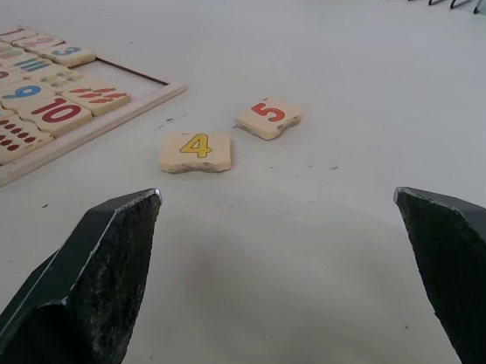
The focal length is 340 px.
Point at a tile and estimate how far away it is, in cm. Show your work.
Location: (185, 151)
Opposite edges: (161, 153), (230, 153)
Apparent size = 230 - 161 = 69 px
Actual size ≈ 3.5 cm
Depth = focal length · actual size / apparent size = 340 · 3.5 / 69 = 17.2 cm
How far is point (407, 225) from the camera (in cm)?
9.5
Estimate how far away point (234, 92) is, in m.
0.232
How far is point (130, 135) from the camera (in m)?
0.189
